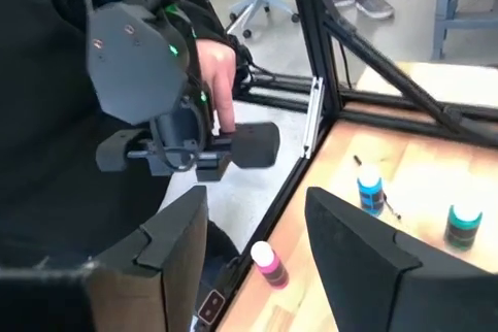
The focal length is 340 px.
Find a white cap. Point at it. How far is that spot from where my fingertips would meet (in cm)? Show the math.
Where the fingertips would meet: at (260, 200), depth ≈ 10.9 cm
White cap: at (263, 255), depth ≈ 44.6 cm
Ahead = object depth − fingertip depth = 44.6 − 10.9 = 33.7 cm
Right of the fingertips ≈ 3.6 cm
Down from the fingertips ≈ 13.0 cm
Straight-line distance = √(ahead² + right² + down²) = √(33.7² + 3.6² + 13.0²) = 36.3 cm
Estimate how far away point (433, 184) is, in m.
0.524
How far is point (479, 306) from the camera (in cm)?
4.2
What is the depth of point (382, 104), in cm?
64.9
